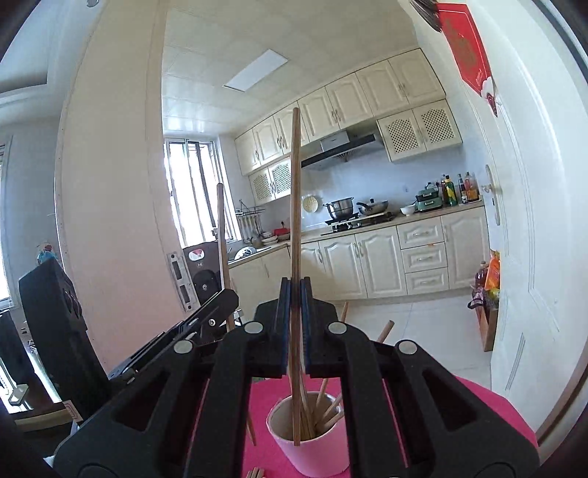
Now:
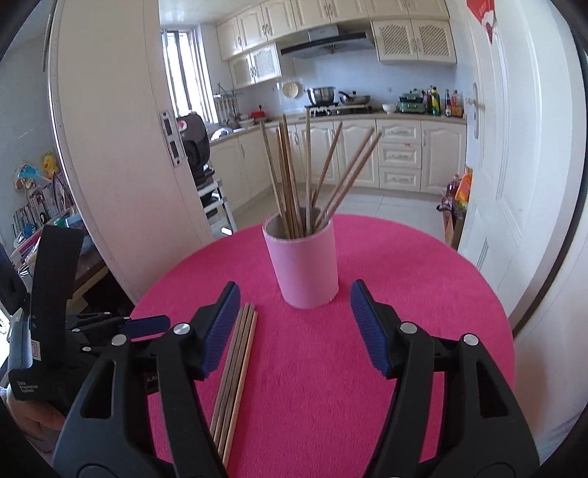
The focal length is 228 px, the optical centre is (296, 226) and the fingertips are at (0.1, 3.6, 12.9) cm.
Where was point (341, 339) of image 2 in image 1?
out of view
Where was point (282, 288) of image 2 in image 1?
[292, 462]
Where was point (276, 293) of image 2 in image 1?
[288, 461]
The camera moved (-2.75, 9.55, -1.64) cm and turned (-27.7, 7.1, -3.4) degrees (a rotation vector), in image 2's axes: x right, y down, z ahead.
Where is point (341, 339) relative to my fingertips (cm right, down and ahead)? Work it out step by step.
In image 1: out of view, so can't triangulate
Depth ≈ 22.7 cm
Right of the camera ≈ 5.1 cm
Down from the camera ≈ 12.5 cm
From the fingertips = (right, down, depth) - fingertips = (5.1, 12.5, 22.7) - (0.1, 3.6, 12.9) = (5.0, 8.9, 9.8) cm
Between the fingers? no
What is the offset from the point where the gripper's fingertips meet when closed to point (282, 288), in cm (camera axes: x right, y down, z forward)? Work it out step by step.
In image 1: (292, 462)
Lens distortion: too large to triangulate
Depth ≈ 28.1 cm
Right of the camera ≈ -1.7 cm
Down from the camera ≈ 7.9 cm
From the fingertips = (right, down, depth) - fingertips = (-1.7, 7.9, 28.1) - (0.1, 3.6, 12.9) = (-1.8, 4.3, 15.2) cm
Between the fingers? no
